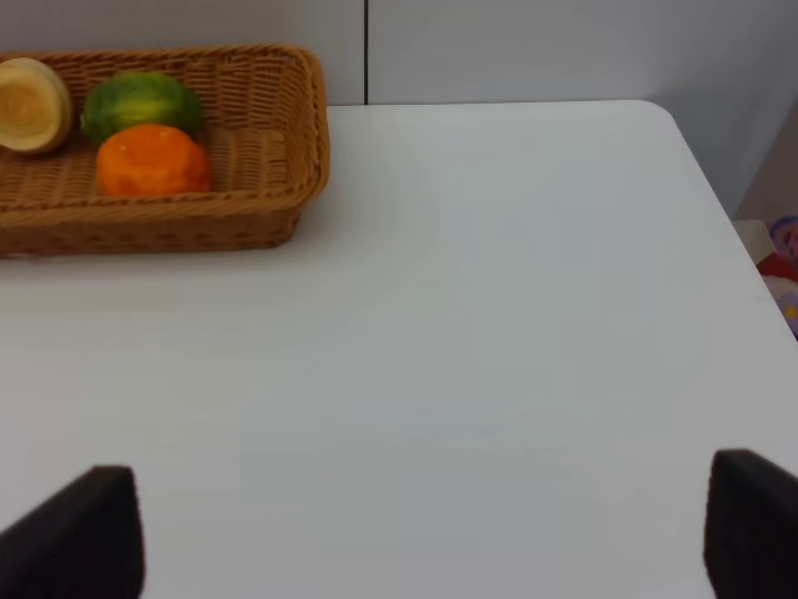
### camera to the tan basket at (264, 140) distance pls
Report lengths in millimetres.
617 millimetres

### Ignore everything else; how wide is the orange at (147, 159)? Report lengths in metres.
0.070 metres

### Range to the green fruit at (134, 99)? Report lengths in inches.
21.4 inches

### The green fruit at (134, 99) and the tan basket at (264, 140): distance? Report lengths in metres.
0.110 metres

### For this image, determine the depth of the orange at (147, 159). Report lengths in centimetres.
50.3 centimetres

